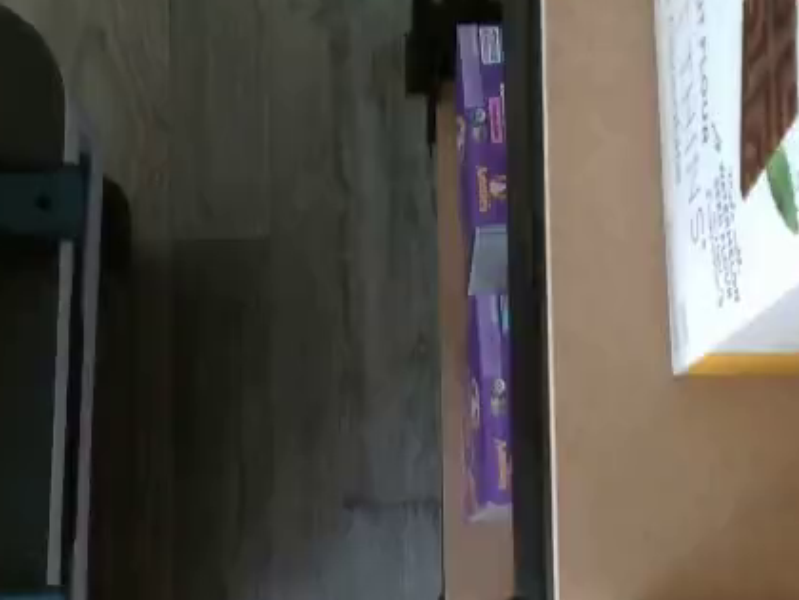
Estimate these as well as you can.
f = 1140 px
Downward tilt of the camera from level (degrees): 75°
